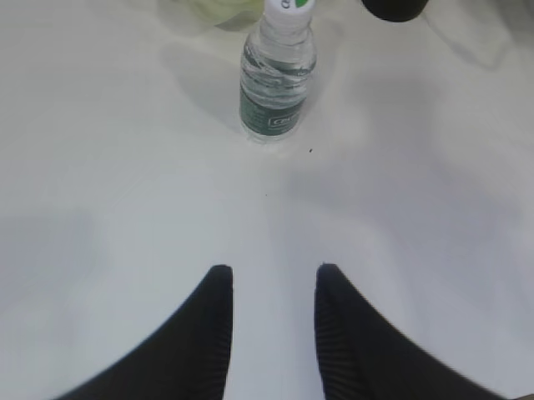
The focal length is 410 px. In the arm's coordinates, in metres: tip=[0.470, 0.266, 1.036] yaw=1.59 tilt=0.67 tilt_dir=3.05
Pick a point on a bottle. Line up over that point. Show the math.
Bottle: at (279, 57)
Where the gripper would land: (244, 306)
Offset right in the picture ≈ 0.015 m
Offset up in the picture ≈ 0.170 m
Picture right, in the arm's axes = (cos(yaw), sin(yaw)) = (cos(1.59), sin(1.59)) = (-0.019, 1.000)
Picture up, in the arm's axes = (-sin(yaw), cos(yaw)) = (-1.000, -0.019)
Move = offset right * picture right + offset up * picture up = 0.015 * (-0.019, 1.000) + 0.170 * (-1.000, -0.019) = (-0.170, 0.012) m
Goal = tip + move = (0.470, 0.266) + (-0.170, 0.012) = (0.300, 0.278) m
Distance to move = sqrt((-0.170)^2 + 0.012^2) = 0.170 m
Lined up to begin with (within 0.02 m)? 0.170 >= 0.02, so no
